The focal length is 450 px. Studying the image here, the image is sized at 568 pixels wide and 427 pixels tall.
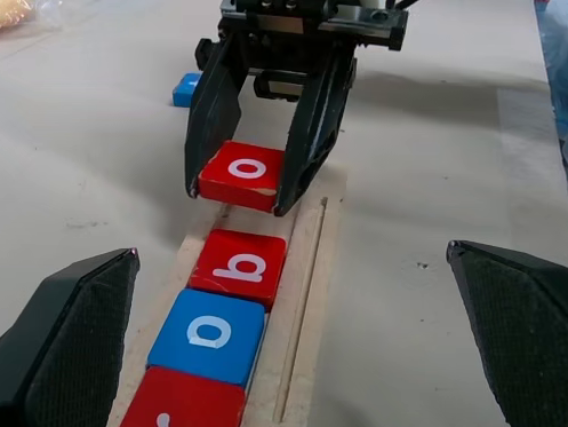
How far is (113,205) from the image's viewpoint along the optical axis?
18.2 centimetres

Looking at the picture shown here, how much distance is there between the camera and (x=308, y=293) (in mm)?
146

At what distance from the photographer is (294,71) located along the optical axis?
0.652 feet

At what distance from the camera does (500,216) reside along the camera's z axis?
7.71 inches

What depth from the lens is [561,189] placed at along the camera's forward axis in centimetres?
21.8

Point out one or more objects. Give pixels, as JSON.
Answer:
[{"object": "blue tile", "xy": [186, 87]}]

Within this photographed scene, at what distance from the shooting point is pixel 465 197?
201 mm

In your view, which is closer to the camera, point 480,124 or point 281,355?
point 281,355

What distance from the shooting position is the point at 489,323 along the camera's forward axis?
8.6 centimetres

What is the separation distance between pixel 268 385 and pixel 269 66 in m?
0.135

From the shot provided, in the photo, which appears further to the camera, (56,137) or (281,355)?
(56,137)

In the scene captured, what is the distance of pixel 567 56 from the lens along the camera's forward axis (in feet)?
4.489

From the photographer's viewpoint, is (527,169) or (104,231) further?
(527,169)

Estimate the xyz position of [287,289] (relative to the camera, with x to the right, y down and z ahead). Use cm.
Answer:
(0.1, 2.4, 14.6)

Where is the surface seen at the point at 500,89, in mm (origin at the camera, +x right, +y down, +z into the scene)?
(138, -79, 303)

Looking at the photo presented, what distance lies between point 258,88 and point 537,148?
0.150m

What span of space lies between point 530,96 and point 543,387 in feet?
0.897

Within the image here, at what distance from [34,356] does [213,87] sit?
142 mm
